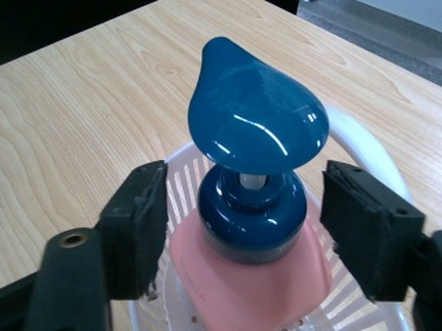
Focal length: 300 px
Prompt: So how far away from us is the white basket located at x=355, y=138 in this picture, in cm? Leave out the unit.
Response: 9.9

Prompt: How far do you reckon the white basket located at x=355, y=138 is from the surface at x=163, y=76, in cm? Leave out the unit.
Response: 29.2

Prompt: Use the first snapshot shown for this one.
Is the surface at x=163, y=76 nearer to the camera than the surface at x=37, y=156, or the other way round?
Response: surface at x=37, y=156

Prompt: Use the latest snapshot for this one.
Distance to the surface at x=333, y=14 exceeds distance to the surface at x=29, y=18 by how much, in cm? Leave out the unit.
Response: 65.5

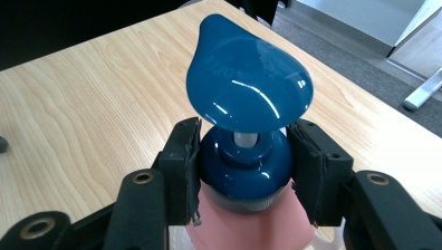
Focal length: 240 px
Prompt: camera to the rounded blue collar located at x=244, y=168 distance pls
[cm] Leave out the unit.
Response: 7.3

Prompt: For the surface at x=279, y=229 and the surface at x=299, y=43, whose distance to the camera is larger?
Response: surface at x=299, y=43

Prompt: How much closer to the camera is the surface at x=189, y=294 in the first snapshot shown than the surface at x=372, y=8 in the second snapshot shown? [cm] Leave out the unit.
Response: 121.1

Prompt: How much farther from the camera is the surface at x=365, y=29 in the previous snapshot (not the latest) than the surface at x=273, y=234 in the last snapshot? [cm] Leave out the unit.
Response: 138.8

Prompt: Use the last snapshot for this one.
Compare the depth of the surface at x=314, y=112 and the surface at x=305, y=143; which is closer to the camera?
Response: surface at x=305, y=143

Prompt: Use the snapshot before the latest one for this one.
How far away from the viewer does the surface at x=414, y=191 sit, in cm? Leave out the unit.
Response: 24.7

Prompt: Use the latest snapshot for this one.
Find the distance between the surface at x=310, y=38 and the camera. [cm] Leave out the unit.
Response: 153.0

